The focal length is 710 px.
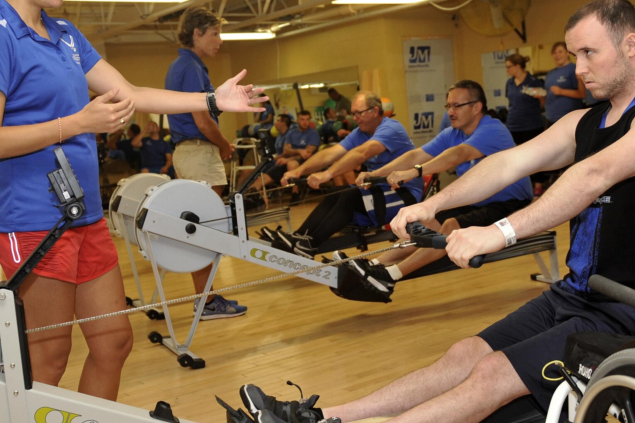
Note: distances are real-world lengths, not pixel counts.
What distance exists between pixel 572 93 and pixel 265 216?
165 inches

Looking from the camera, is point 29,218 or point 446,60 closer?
point 29,218

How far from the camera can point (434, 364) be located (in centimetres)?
194

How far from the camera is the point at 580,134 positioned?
77.6 inches

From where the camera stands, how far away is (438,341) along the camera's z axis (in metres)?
3.43

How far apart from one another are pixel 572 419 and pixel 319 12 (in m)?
12.0

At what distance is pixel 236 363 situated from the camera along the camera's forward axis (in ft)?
11.0

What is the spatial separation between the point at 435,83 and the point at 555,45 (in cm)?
552

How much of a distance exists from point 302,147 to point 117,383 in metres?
7.77

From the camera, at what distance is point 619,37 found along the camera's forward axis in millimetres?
1824

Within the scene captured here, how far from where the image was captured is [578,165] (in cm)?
172

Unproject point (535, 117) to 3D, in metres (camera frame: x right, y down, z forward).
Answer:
(2.40, -1.04, 7.87)

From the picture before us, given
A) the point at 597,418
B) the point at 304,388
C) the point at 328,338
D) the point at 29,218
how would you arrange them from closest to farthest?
the point at 597,418, the point at 29,218, the point at 304,388, the point at 328,338

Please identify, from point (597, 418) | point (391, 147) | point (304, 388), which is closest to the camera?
point (597, 418)

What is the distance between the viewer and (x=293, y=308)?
14.1 ft

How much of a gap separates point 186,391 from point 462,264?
5.86 feet

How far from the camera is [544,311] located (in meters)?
1.93

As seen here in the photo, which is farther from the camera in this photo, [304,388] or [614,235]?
[304,388]

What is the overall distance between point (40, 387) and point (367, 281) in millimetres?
2160

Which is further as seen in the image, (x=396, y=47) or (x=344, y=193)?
(x=396, y=47)

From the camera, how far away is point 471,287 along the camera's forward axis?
14.5 ft

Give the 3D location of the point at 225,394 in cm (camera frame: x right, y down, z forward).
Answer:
(-38, 76, 297)

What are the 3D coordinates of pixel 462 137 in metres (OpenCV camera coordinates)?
(0.83, -0.43, 4.10)
